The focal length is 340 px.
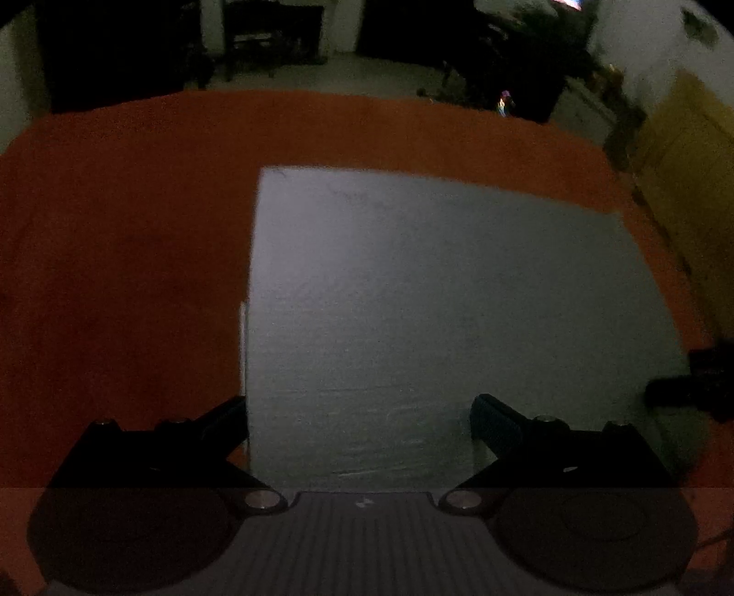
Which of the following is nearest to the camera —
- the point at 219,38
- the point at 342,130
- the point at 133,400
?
the point at 133,400

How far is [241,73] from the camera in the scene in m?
2.058

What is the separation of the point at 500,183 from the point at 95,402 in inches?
28.12

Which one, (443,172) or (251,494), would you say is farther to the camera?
(443,172)

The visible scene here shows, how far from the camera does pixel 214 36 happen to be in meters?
1.856

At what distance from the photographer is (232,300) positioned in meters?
0.361

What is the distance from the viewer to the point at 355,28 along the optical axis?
215.5cm

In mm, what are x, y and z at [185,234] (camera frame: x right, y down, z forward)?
(-240, -101, 405)

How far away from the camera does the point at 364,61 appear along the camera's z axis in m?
2.415

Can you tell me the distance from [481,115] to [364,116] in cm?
35.6

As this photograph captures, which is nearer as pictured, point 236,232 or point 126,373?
point 126,373

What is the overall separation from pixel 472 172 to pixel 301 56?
8.356 ft

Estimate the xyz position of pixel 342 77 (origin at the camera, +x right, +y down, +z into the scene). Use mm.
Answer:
(-152, -1724, 2091)

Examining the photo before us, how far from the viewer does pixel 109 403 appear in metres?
0.271

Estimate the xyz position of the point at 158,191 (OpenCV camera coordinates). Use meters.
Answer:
(-0.330, -0.191, 0.450)

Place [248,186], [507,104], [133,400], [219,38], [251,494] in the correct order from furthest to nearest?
1. [219,38]
2. [507,104]
3. [248,186]
4. [133,400]
5. [251,494]

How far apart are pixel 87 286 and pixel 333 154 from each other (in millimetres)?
447

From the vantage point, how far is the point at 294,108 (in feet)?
2.135

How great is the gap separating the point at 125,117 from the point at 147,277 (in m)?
0.619

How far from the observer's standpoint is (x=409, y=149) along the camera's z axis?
594 mm

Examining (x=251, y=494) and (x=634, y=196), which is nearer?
(x=251, y=494)

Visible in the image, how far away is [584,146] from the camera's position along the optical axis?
810mm

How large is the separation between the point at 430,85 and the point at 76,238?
2.606 m
